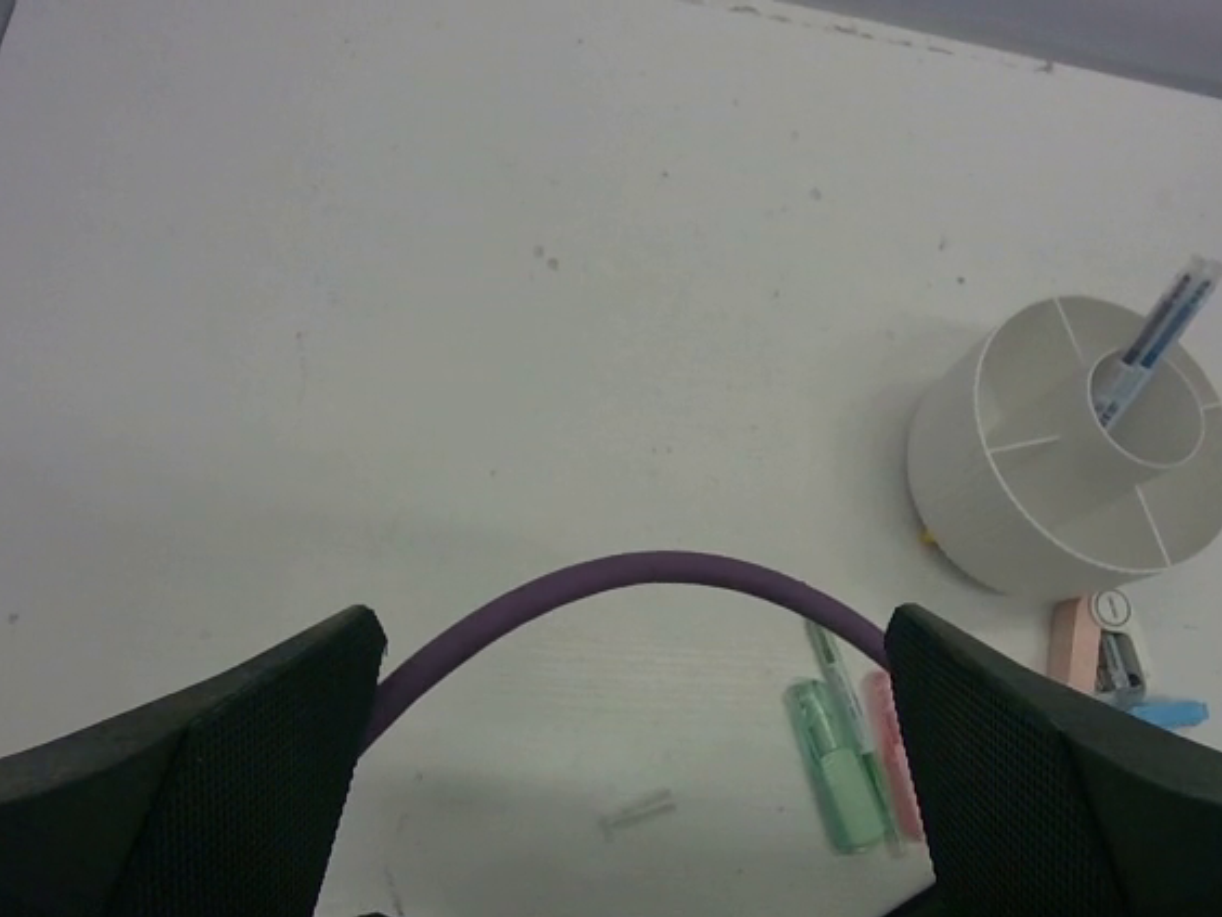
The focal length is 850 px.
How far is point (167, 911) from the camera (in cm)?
8.7
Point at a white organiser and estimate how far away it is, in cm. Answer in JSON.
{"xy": [1049, 504], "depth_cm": 43.4}
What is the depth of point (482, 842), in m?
0.39
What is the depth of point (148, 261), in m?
0.44
